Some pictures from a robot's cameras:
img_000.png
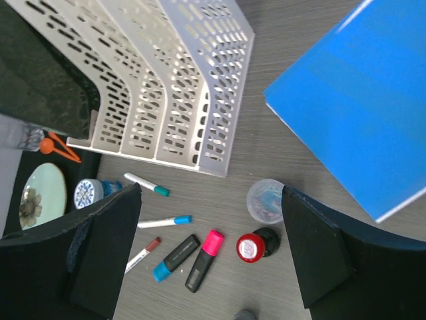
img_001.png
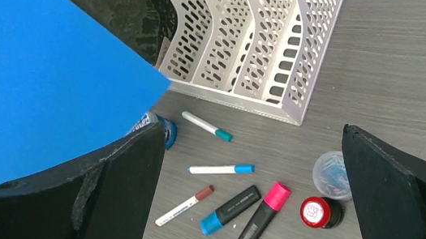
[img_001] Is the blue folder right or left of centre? Left.
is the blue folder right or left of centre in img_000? Right.
